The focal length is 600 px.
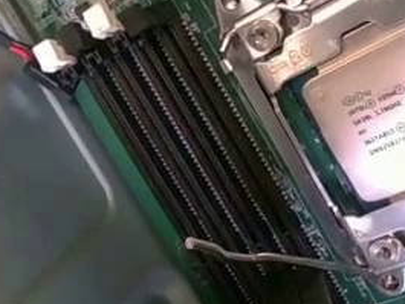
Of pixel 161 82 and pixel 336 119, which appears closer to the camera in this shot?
pixel 336 119

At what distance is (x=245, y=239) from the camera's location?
0.19 metres

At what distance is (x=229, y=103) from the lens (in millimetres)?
175

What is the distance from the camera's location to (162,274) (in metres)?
0.20

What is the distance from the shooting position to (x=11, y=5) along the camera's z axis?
18.9 centimetres

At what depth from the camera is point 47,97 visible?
190 mm

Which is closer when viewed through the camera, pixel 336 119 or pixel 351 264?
pixel 336 119

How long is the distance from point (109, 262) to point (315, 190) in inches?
2.58

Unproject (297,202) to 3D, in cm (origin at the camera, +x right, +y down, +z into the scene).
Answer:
(2.8, 1.5, 17.9)

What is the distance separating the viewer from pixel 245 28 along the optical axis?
6.31 inches

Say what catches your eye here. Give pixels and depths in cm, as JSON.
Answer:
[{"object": "retention lever", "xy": [249, 256], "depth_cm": 19.1}]

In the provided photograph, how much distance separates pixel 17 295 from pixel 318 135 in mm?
88

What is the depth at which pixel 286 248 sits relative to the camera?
0.610 feet

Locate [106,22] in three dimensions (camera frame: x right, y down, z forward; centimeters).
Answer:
(-2.5, -3.4, 16.0)

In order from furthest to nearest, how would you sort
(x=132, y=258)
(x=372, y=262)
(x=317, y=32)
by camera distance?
(x=132, y=258) → (x=372, y=262) → (x=317, y=32)

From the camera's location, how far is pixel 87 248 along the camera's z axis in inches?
7.11

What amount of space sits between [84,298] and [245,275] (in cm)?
5.2

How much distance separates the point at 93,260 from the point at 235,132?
5.6 centimetres
